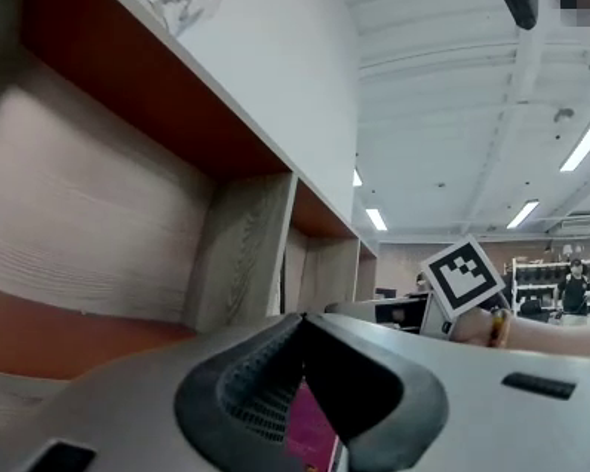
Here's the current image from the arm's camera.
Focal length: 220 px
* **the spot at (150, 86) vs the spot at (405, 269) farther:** spot at (405, 269)
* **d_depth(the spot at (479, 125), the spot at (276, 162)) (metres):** 1.53
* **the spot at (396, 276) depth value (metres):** 4.85
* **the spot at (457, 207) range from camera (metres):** 3.61
